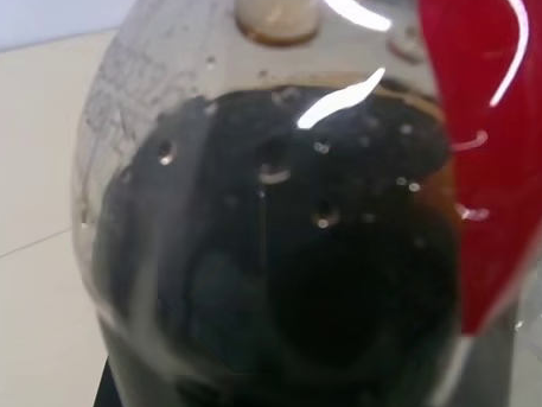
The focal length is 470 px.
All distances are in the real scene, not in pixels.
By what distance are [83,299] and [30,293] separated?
2.9 centimetres

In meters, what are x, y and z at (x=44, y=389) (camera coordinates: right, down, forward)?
(-0.089, 0.073, 0.176)

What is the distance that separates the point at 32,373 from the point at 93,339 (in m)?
0.027

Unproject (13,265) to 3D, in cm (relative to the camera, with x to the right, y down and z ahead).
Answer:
(-13.6, 3.3, 23.6)

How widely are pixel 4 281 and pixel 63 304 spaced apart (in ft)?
0.133

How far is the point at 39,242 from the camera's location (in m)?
0.251

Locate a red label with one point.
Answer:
[501,99]

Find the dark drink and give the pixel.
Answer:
[305,274]

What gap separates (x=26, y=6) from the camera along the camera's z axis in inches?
21.65

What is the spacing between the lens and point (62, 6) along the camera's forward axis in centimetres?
57.6

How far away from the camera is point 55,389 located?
17.6cm

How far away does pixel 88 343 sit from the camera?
0.194m

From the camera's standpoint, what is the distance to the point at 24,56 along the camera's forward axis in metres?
0.542

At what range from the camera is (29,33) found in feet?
1.866

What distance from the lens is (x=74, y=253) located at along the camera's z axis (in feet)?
0.795

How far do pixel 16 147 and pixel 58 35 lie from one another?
31.3cm
